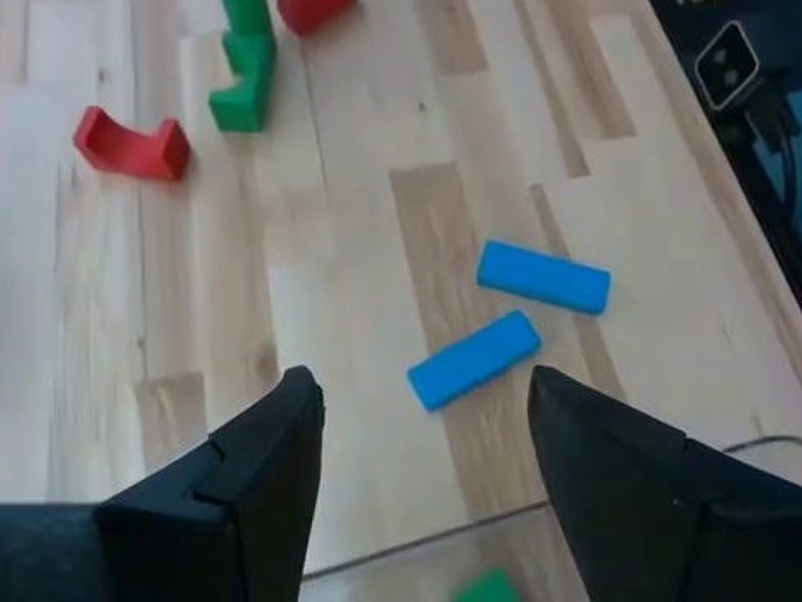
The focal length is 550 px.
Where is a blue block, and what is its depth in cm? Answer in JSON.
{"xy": [477, 358], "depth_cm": 30.6}
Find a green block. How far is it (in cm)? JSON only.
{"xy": [239, 102], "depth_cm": 34.9}
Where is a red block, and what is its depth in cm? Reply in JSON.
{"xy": [122, 151], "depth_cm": 35.9}
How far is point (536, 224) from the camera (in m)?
0.353
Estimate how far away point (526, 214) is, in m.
0.355
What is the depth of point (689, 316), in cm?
33.1
